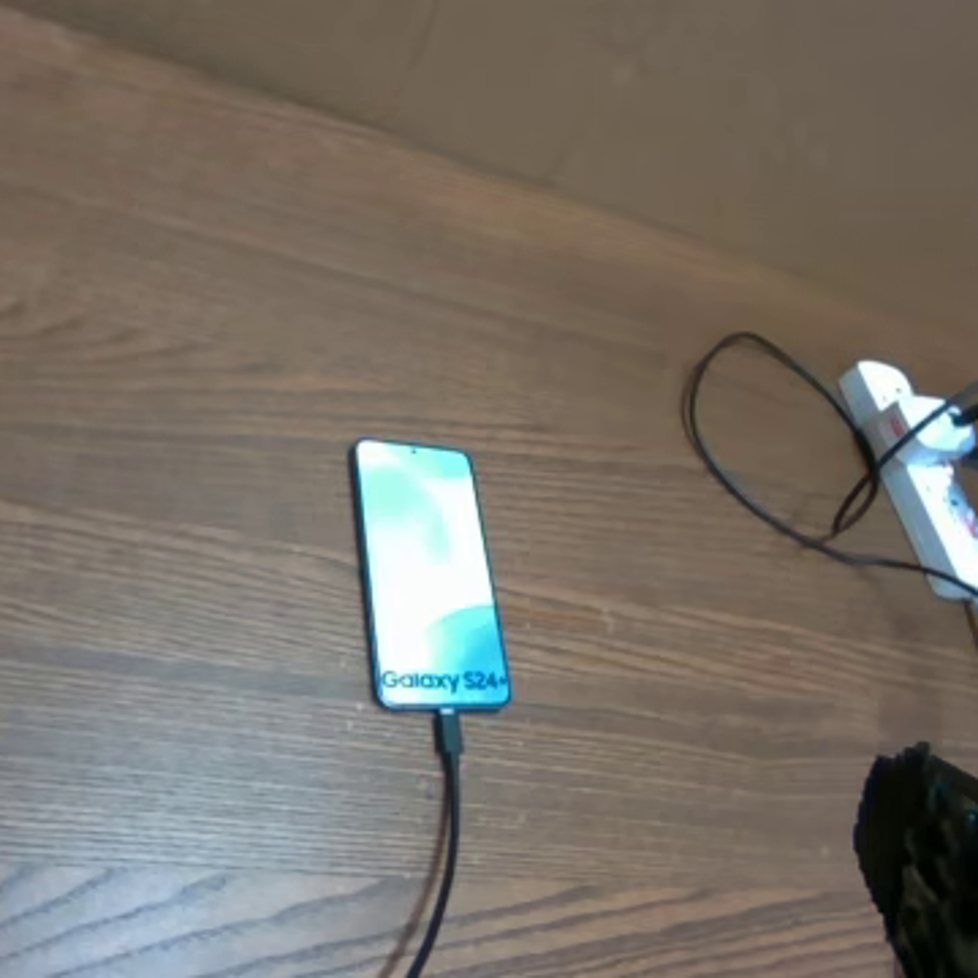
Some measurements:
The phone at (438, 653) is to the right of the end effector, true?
yep
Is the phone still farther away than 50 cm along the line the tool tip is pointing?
nope
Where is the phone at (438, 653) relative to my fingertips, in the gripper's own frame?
right by 1.9 cm / down by 20.5 cm / forward by 30.3 cm
